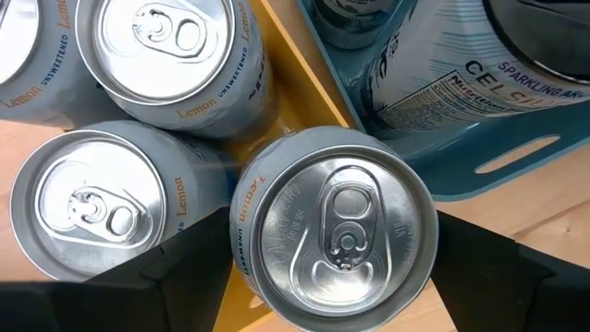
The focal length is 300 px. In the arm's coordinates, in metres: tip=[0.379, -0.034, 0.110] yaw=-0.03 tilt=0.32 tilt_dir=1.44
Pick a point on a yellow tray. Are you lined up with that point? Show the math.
Yellow tray: at (312, 101)
Where the gripper would land: (325, 221)
Offset right in the image ≈ -0.001 m
Offset up in the image ≈ 0.054 m
Image right, in the arm's axes = (cos(yaw), sin(yaw)) = (cos(-0.03), sin(-0.03)) = (1.000, -0.030)
Image up, in the arm's axes = (-sin(yaw), cos(yaw)) = (0.030, 1.000)
Move = offset right × image right + offset up × image up = -0.001 × (1.000, -0.030) + 0.054 × (0.030, 1.000) = (0.001, 0.054) m
New position = tip + move = (0.379, -0.034) + (0.001, 0.054) = (0.380, 0.020) m
Length of the move = √(0.001² + 0.054²) = 0.054 m
Lined up (within 0.02 m)? 0.054 ≥ 0.02, so no
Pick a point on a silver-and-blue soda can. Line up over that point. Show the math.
Silver-and-blue soda can: at (482, 59)
Where the gripper would land: (325, 221)
Offset right in the image ≈ 0.037 m
Offset up in the image ≈ 0.048 m
Image right, in the arm's axes = (cos(yaw), sin(yaw)) = (cos(-0.03), sin(-0.03)) = (1.000, -0.030)
Image up, in the arm's axes = (-sin(yaw), cos(yaw)) = (0.030, 1.000)
Move = offset right × image right + offset up × image up = 0.037 × (1.000, -0.030) + 0.048 × (0.030, 1.000) = (0.038, 0.047) m
New position = tip + move = (0.379, -0.034) + (0.038, 0.047) = (0.417, 0.013) m
Length of the move = √(0.038² + 0.047²) = 0.060 m
Already lined up (within 0.02 m)? 0.060 ≥ 0.02, so no
